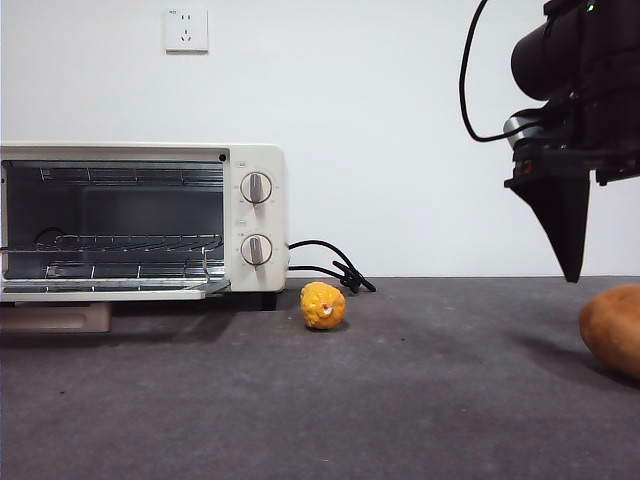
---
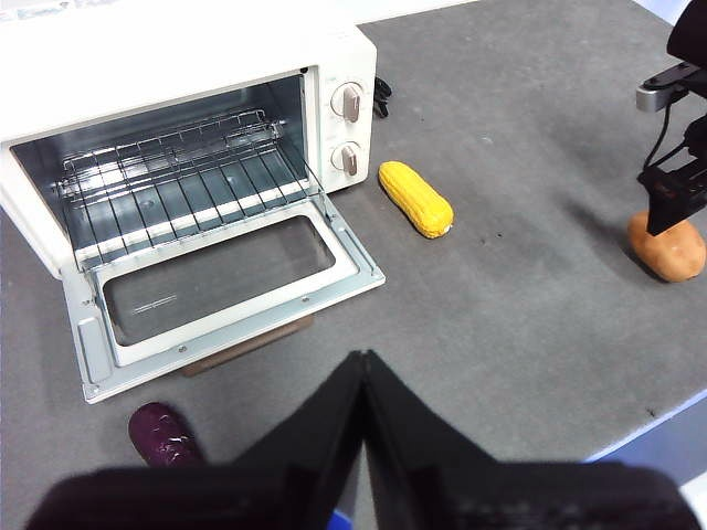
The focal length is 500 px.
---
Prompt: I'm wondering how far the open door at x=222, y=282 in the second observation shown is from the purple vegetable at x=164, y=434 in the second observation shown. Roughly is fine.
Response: Approximately 186 millimeters

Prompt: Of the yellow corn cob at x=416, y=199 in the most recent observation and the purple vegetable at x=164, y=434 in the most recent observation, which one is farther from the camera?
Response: The yellow corn cob

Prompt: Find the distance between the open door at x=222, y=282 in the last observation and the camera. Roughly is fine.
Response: Approximately 558 millimeters

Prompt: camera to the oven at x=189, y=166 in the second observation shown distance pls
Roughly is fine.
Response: Approximately 618 millimeters

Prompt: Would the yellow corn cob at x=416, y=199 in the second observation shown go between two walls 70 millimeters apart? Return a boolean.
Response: True

